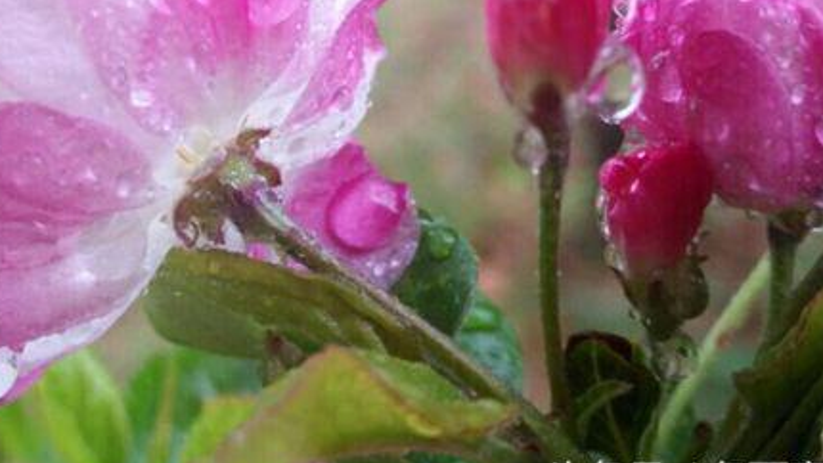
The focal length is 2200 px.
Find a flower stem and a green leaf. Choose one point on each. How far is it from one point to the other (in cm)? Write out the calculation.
Flower stem: at (387, 307), depth ≈ 12.4 cm
Green leaf: at (251, 307), depth ≈ 12.6 cm
Offset across the image ≈ 0.8 cm
Depth offset = 12.6 - 12.4 = 0.2 cm
Total distance = sqrt(offset across the image^2 + depth offset^2) = sqrt(0.8^2 + 0.2^2) = 0.8 cm
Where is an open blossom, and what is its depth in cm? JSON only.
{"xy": [77, 77], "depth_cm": 12.5}
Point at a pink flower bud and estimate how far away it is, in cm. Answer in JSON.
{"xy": [789, 29], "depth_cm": 13.3}
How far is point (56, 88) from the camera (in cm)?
12.5
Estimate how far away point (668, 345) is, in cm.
13.6
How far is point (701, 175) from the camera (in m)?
0.134
